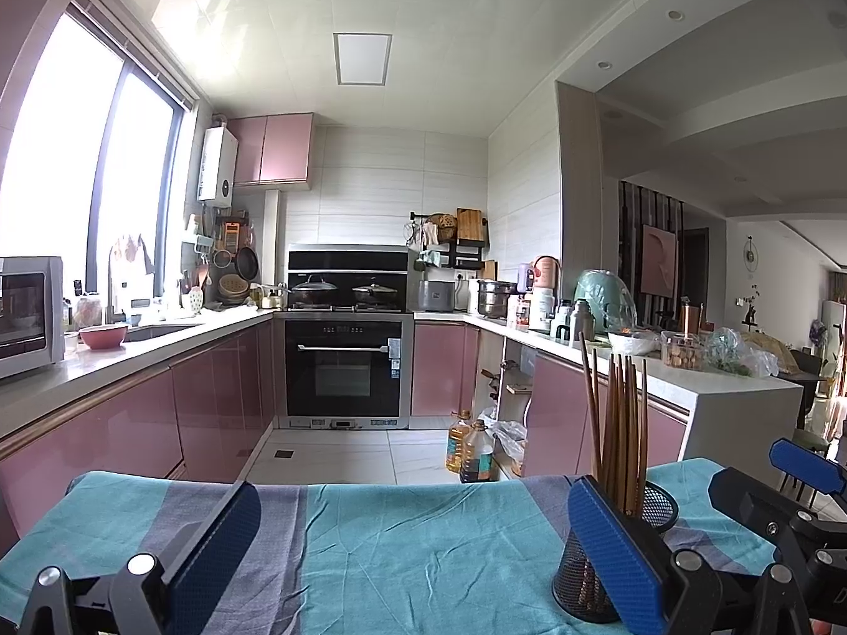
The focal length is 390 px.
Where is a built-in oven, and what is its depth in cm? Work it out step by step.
Location: (346, 362)
Edge pixels: (286, 370), (410, 370)
Size in pixels = 410 - 286 = 124 px
Actual size: about 81.6 cm
Depth = focal length * actual size / size in pixels = 390 * 81.6 / 124 = 256.6 cm
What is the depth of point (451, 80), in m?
1.89
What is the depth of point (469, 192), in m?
2.90
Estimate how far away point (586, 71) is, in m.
1.42
